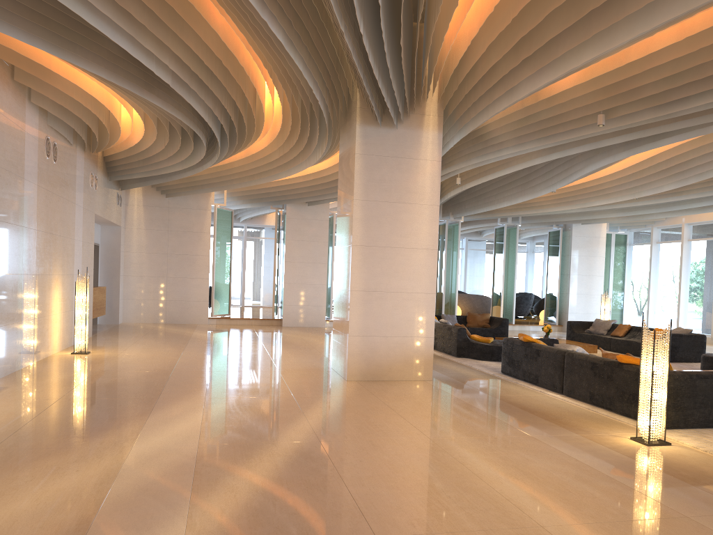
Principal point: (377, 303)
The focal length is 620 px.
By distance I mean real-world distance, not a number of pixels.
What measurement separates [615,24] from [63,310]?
31.3ft

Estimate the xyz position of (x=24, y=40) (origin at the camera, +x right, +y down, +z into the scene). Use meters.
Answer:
(-3.32, -2.47, 5.81)

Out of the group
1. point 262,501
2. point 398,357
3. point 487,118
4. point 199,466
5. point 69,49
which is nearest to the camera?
point 262,501

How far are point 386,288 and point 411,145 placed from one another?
6.64ft

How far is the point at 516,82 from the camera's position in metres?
6.69

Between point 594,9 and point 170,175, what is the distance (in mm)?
10776

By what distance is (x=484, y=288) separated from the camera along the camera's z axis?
27.6 m

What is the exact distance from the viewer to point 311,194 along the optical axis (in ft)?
53.4

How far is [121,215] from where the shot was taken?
53.7ft

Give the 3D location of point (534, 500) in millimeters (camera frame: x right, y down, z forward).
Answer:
(1018, 1283, 4015)

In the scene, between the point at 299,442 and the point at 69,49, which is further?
the point at 69,49

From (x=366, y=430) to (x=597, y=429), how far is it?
2.33 m

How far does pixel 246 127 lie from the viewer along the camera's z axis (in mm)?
9767

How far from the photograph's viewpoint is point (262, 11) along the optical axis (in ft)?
16.5

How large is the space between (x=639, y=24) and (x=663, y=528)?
3.92m

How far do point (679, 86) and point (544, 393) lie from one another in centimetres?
401

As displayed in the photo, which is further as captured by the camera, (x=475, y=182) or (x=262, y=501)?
(x=475, y=182)

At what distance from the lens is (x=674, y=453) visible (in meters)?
5.32

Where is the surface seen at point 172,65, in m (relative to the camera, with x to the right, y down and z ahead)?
(-2.22, -2.56, 6.66)

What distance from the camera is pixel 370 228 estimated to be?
336 inches

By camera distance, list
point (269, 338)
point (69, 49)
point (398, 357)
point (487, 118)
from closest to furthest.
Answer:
point (69, 49), point (487, 118), point (398, 357), point (269, 338)

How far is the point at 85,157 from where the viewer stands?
39.3 ft

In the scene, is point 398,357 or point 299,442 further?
point 398,357
